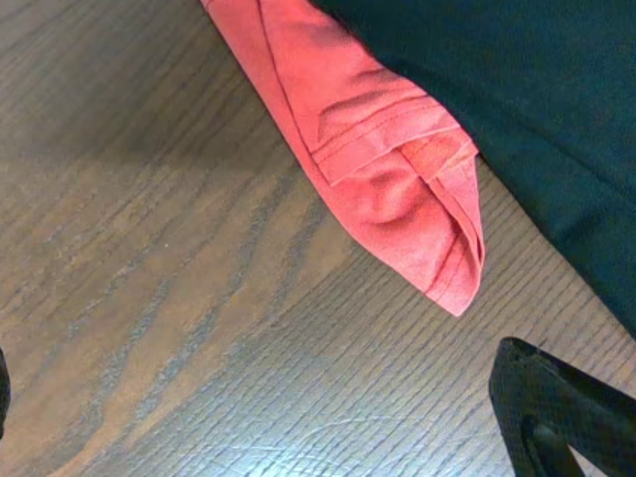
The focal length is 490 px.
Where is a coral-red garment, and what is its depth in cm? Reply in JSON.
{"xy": [382, 149], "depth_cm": 21.3}
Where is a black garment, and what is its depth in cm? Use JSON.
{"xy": [558, 29], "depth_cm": 22.7}
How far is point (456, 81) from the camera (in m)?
0.217
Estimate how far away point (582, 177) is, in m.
0.220
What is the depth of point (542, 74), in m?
0.223
